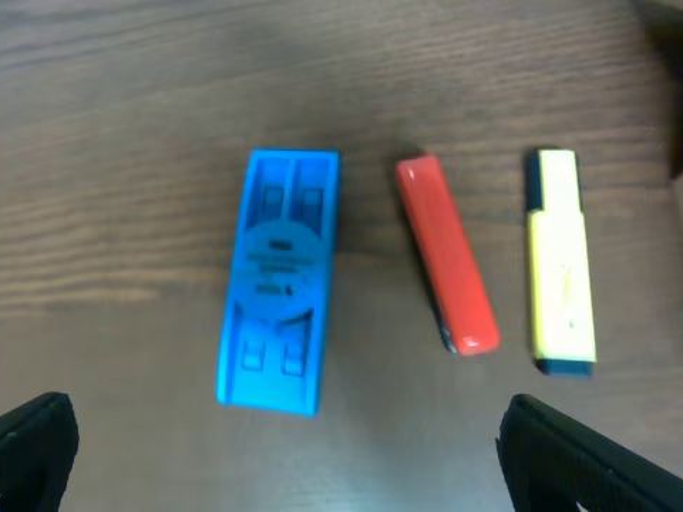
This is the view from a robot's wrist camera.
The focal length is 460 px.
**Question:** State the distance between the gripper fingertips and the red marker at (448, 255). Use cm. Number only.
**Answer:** 14.9

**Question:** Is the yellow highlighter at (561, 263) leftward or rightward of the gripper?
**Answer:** right

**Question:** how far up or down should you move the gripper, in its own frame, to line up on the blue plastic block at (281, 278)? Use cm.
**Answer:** down by 4.3

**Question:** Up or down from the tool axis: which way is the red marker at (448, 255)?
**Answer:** down

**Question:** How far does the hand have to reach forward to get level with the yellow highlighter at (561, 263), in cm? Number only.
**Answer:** 13.3

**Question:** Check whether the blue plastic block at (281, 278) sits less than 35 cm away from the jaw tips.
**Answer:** Yes.

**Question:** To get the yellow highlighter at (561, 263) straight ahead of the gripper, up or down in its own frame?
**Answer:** down

